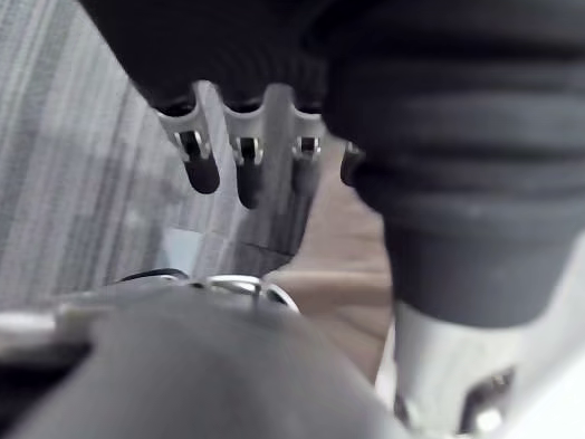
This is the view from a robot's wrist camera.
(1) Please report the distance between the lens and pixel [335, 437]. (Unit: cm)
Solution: 6.8 centimetres or so.
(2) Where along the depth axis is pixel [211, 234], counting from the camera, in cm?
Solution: I'd estimate 57.7 centimetres.
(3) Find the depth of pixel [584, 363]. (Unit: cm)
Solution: Around 17.5 centimetres.
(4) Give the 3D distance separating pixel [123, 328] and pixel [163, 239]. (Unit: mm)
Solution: Around 493 millimetres.
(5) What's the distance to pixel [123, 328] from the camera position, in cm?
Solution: The depth is 8.5 centimetres.
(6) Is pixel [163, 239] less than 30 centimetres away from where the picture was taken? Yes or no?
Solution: No.
